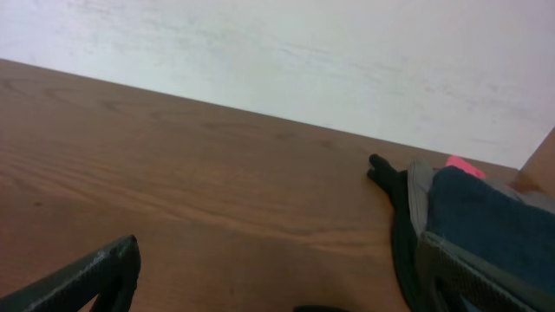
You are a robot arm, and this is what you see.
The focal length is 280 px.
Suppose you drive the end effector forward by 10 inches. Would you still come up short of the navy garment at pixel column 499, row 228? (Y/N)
N
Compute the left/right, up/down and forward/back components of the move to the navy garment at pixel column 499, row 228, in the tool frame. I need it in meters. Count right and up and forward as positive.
+0.266, -0.146, +0.195
